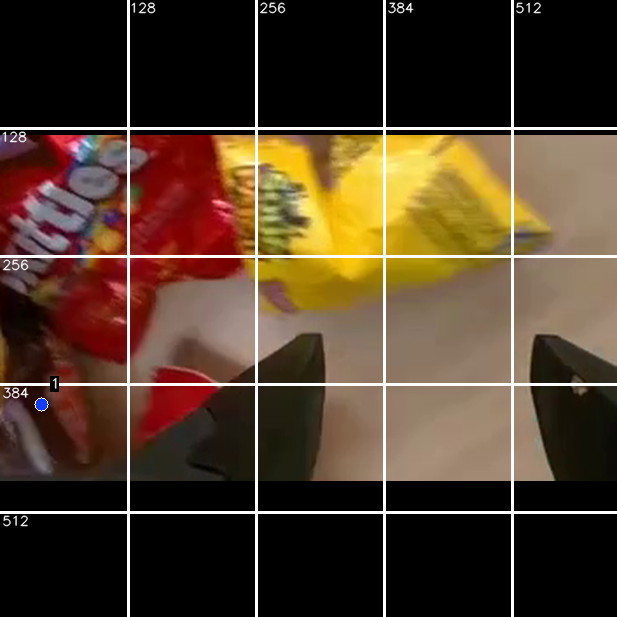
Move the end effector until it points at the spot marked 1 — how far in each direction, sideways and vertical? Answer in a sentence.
The sideways and vertical offset from the gripper's axis to the spot marked 1 is 10.4 cm to the left and 3.3 cm down.
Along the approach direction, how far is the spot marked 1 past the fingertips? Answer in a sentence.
In the gripper's forward direction, the gap from the tips to the spot marked 1 measures 3.5 cm.
